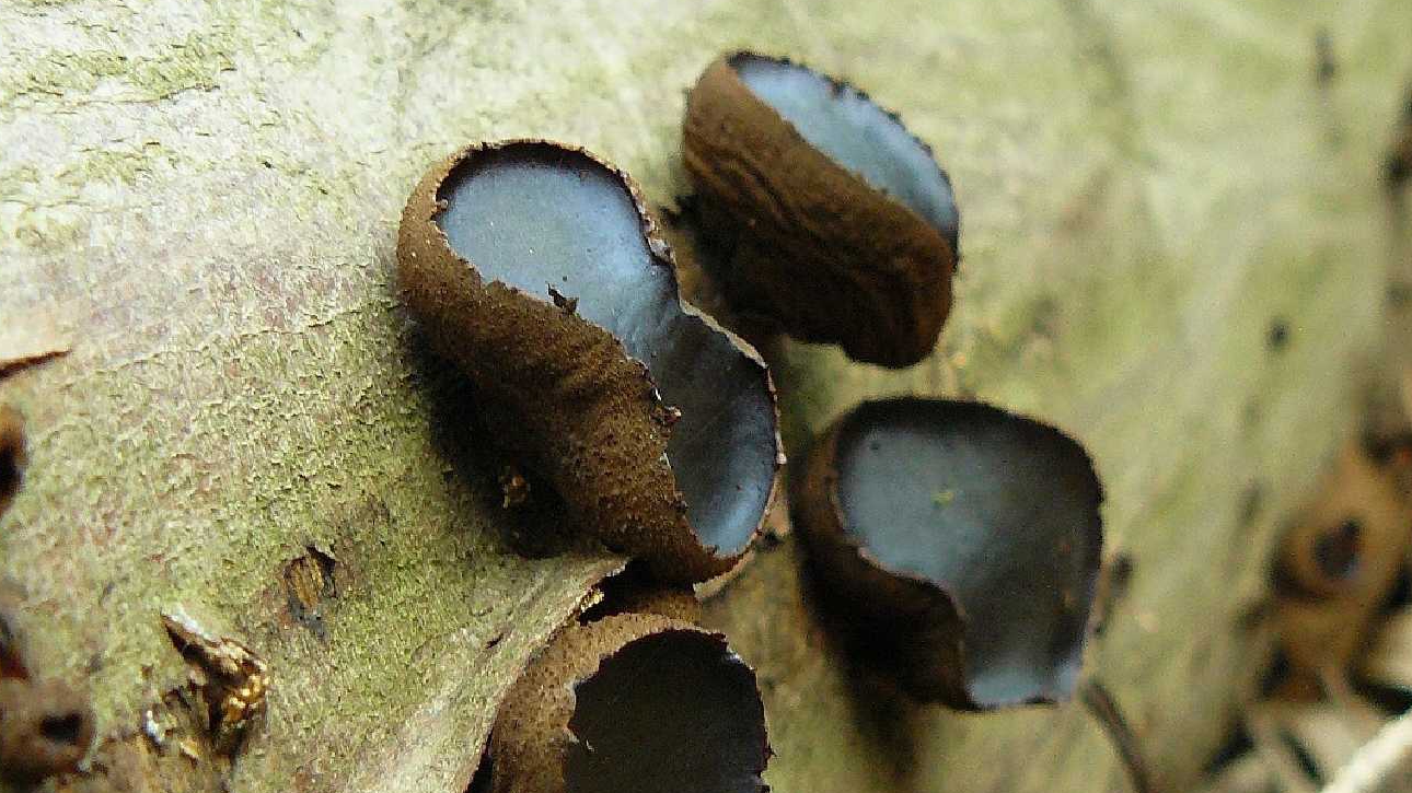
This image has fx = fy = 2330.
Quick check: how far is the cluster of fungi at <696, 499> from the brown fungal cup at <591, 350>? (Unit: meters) 0.013 m
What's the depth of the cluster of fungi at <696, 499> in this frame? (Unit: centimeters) 15.2 cm
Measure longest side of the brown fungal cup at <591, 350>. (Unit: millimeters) 31 mm
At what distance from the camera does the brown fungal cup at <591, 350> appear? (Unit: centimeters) 14.6 cm
